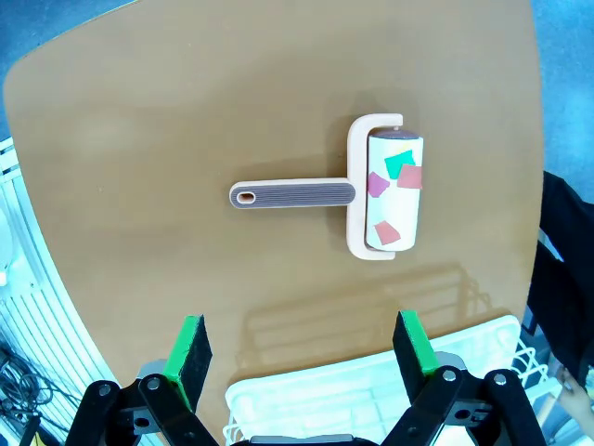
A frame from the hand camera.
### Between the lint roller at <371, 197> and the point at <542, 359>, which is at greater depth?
the point at <542, 359>

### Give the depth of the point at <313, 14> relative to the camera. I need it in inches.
10.0 in

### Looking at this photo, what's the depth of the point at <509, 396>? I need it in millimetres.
76 mm

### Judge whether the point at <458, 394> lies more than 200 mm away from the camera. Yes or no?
no

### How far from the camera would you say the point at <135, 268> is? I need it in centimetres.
33.0 cm

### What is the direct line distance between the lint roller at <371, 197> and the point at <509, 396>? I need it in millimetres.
223 mm

